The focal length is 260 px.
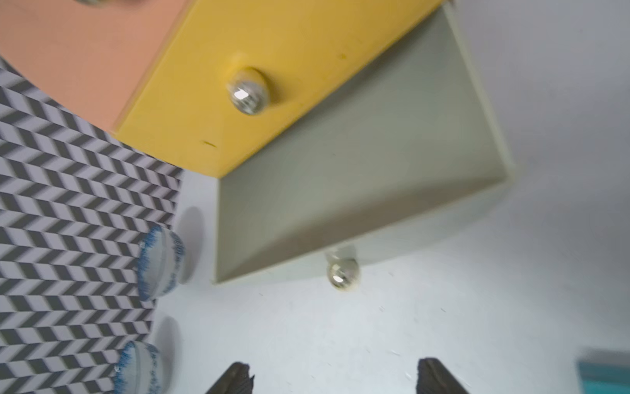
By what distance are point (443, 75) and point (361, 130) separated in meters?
0.05

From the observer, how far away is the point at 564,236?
0.502 feet

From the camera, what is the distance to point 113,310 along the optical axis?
0.49 m

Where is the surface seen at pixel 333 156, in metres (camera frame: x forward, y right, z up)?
(0.184, 0.013, 0.026)

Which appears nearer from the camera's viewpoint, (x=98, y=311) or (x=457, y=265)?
(x=457, y=265)

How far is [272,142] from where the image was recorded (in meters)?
0.22

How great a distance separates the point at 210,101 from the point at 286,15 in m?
0.07

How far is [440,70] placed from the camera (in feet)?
0.45

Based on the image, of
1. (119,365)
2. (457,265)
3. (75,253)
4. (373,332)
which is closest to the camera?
(457,265)

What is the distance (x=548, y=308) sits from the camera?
149 millimetres

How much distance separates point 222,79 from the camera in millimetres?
147

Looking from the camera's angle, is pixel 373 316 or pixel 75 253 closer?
pixel 373 316

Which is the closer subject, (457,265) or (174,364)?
(457,265)

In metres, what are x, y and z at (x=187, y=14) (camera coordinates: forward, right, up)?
(0.117, -0.056, 0.074)

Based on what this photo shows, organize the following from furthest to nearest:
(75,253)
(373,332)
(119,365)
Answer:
1. (75,253)
2. (119,365)
3. (373,332)

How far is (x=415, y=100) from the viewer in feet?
0.49

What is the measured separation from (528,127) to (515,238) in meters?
0.07

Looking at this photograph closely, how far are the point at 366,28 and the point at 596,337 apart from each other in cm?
18.8

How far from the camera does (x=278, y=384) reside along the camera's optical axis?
247 millimetres

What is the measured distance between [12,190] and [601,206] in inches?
26.71

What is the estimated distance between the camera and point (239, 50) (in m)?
0.13

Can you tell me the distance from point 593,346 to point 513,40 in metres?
0.19

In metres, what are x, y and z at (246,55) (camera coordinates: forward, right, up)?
(0.136, -0.035, 0.067)
